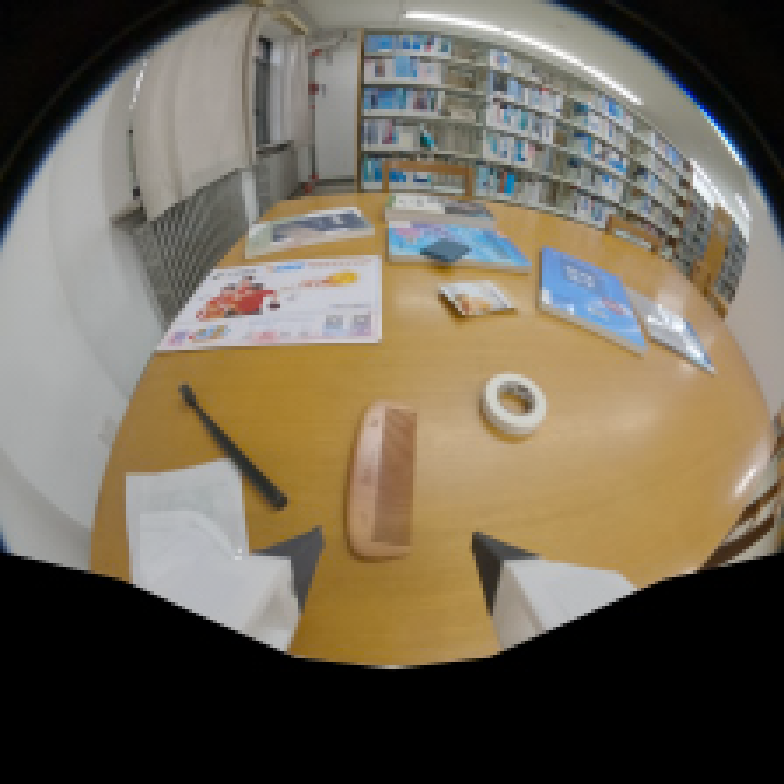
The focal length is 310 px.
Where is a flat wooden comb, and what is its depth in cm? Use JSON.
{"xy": [379, 477], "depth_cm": 23.6}
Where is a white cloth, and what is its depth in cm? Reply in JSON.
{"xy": [197, 544], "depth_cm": 18.5}
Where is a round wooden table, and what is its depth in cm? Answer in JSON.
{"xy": [579, 474], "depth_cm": 24.0}
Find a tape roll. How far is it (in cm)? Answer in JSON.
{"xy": [512, 404], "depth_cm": 29.1}
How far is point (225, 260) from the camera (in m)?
0.50
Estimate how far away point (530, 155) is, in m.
1.72
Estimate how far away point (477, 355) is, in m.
0.34
